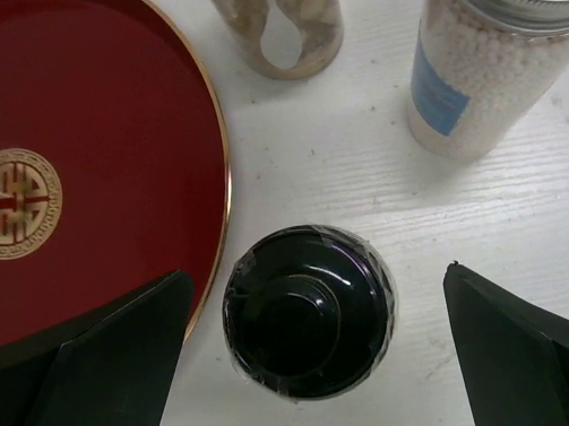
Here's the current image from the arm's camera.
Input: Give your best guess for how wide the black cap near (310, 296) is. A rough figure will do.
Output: around 5 centimeters
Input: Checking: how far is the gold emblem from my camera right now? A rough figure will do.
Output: around 28 centimeters
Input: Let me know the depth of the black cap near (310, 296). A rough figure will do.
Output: around 11 centimeters
